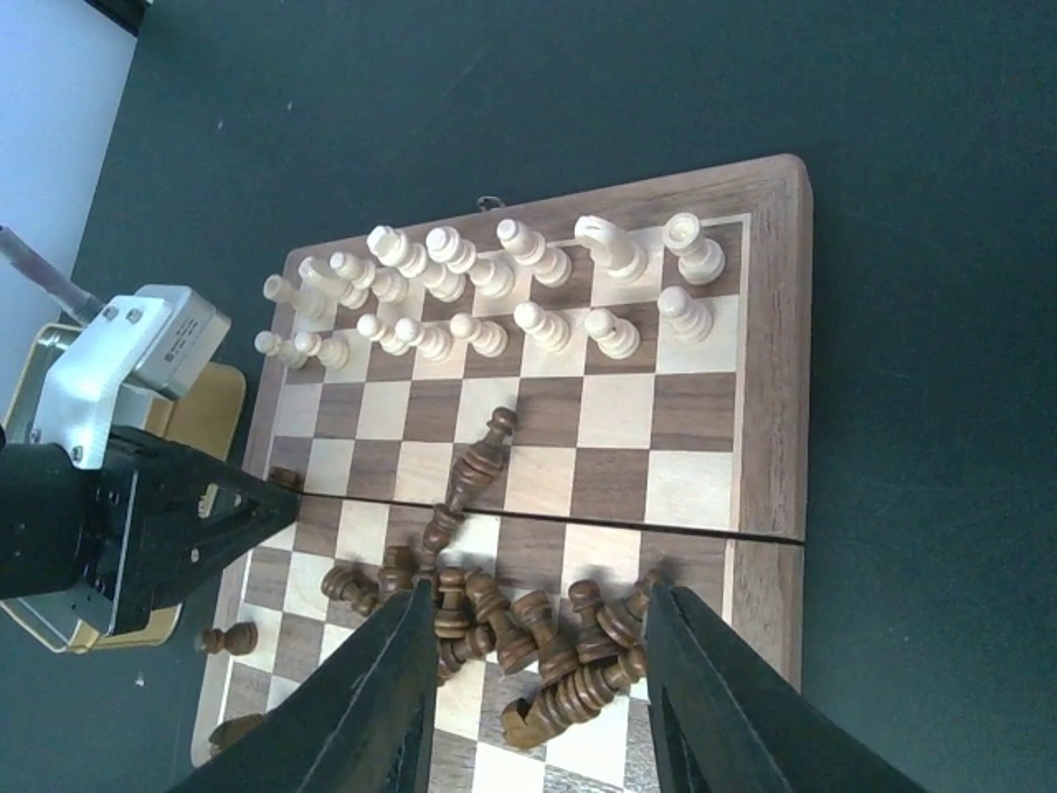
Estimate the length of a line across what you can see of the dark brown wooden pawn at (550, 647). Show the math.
Real span ≈ 3.2 cm
Opposite edges: (528, 593), (563, 677)
Span in the image = √((563 − 528)² + (677 − 593)²) = 91 px
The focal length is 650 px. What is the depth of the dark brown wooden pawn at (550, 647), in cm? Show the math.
Depth = focal length × real span / span in the image = 650 × 3.2 / 91 = 22.9 cm
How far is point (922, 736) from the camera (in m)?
0.202
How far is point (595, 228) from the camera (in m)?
0.234
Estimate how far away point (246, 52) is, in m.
0.525
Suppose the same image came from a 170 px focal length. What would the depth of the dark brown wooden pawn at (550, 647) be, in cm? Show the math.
Depth = focal length × real span / span in the image = 170 × 3.2 / 91 = 6.0 cm
